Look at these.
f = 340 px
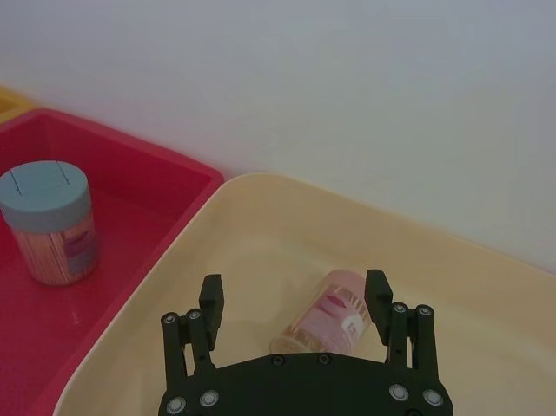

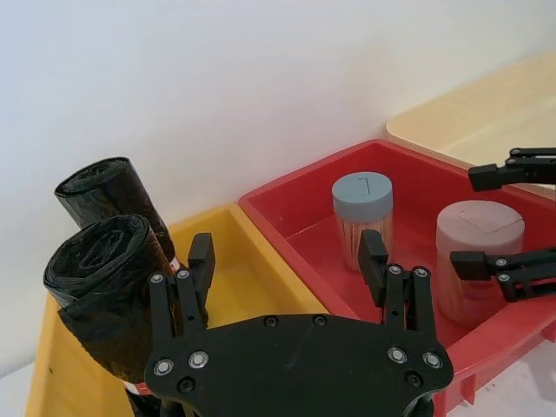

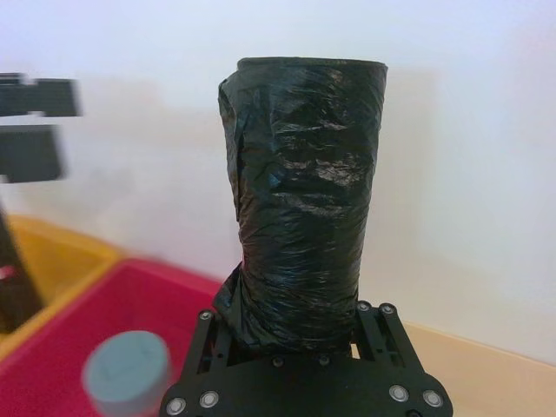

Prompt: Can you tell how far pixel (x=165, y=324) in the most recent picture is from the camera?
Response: 0.331m.

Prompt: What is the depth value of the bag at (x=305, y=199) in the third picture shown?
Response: 0.100m.

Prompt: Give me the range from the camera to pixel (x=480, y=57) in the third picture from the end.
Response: 0.201m.

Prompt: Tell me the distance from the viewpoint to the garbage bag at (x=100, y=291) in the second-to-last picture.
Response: 0.129m.

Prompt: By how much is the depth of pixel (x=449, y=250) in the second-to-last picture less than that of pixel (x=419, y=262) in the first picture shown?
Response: 0.068m.

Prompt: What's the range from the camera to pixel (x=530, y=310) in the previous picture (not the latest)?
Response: 0.187m.

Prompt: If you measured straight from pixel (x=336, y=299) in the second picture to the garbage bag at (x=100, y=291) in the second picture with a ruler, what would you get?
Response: 0.142m.

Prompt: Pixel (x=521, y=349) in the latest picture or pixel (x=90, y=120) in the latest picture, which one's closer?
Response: Pixel (x=521, y=349) in the latest picture.

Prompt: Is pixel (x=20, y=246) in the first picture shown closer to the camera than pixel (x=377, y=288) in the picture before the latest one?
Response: No.

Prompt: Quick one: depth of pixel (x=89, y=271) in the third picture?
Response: 0.344m.

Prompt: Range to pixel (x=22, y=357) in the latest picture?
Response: 0.238m.

